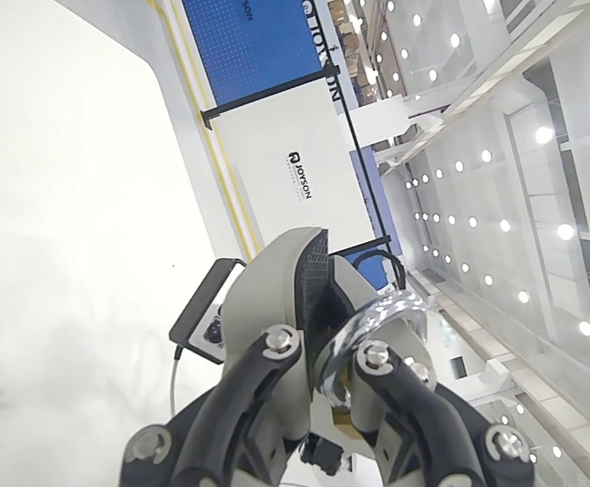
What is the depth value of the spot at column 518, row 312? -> The spot at column 518, row 312 sits about 912 cm away.
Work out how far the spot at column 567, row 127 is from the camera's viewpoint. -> 782 cm, roughly.
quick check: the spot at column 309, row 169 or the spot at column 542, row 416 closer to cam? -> Pretty sure it's the spot at column 309, row 169.
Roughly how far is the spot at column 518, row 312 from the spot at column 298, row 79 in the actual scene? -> About 919 cm.
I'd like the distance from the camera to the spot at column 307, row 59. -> The depth is 289 cm.
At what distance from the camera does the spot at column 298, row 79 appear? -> The camera is 291 cm from the spot at column 298, row 79.
